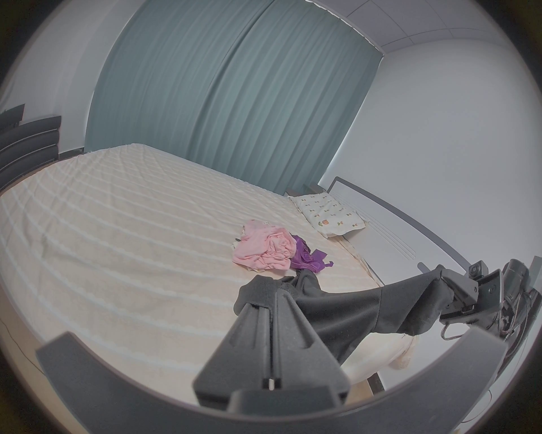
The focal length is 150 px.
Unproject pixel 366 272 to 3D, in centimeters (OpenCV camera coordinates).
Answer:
(63.6, 37.0, 82.7)

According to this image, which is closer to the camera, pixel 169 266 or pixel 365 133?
pixel 169 266

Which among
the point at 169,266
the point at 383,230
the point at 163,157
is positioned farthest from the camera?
the point at 163,157

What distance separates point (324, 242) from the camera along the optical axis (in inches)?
36.84

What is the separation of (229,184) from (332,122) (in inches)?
57.03

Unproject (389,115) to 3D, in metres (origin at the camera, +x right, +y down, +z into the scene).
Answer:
(1.154, -0.973, 0.982)

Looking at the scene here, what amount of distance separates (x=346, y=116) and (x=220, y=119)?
1.492m

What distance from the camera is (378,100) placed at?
3.681 feet

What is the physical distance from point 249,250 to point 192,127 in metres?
1.543

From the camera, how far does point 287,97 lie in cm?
130.8

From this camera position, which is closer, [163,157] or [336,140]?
[163,157]

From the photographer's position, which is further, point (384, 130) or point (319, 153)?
point (319, 153)

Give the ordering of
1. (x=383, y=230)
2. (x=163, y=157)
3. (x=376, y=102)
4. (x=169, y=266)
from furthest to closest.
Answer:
(x=376, y=102) → (x=163, y=157) → (x=383, y=230) → (x=169, y=266)

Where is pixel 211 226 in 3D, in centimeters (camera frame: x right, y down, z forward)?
(-23.7, 3.8, 57.3)

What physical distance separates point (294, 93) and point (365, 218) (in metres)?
1.460

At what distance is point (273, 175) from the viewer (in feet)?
5.693

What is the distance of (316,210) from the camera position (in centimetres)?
121.1

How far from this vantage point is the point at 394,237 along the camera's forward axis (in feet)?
2.539

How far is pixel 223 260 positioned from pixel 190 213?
0.269 m

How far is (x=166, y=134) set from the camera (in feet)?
4.205

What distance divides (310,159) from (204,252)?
1692 mm

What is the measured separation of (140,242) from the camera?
335 millimetres

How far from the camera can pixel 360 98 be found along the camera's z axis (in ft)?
4.404
